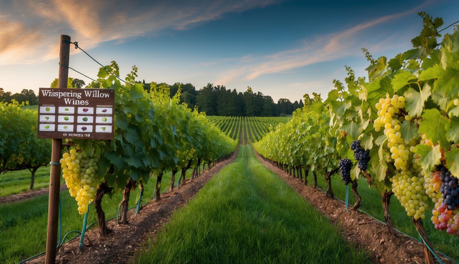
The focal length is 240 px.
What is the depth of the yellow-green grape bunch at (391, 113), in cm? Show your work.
Opposite edges: (386, 94), (386, 130)
True size: about 27.6 cm
Size in pixels = 130 - 94 = 36 px
Depth = focal length * true size / size in pixels = 240 * 27.6 / 36 = 184.0 cm
